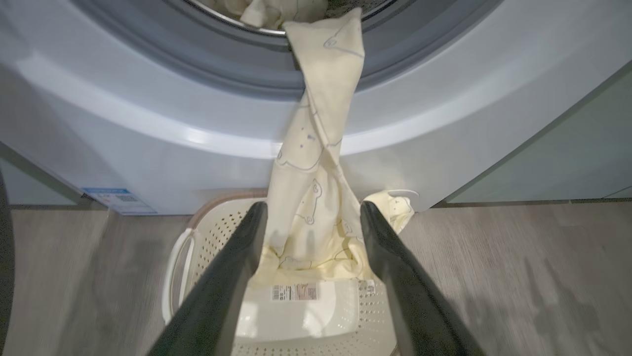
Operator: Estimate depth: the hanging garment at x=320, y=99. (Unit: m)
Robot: 0.21
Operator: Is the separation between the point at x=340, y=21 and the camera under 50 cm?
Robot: Yes
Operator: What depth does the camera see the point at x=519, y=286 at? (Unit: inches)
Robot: 19
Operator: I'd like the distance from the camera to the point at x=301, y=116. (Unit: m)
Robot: 0.24
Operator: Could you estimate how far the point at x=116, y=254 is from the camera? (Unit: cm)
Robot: 45
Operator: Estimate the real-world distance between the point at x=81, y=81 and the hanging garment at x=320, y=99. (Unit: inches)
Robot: 8
